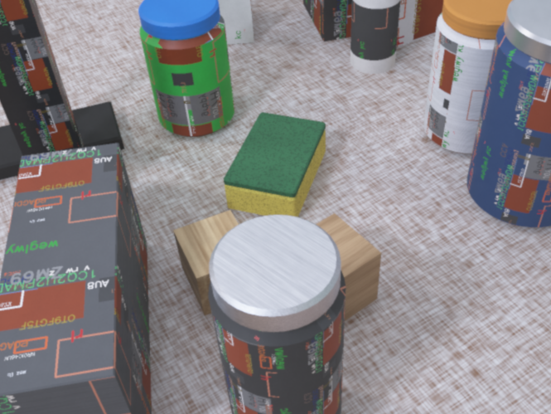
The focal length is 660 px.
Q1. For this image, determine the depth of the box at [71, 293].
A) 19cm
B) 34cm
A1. B

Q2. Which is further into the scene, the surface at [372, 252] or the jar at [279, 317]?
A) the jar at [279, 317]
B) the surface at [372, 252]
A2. B

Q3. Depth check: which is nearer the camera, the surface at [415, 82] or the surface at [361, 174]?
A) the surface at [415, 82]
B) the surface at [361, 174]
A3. B

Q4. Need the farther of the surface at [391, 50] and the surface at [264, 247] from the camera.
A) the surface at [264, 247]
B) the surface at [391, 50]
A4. B

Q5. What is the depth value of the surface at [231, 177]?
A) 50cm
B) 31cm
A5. A

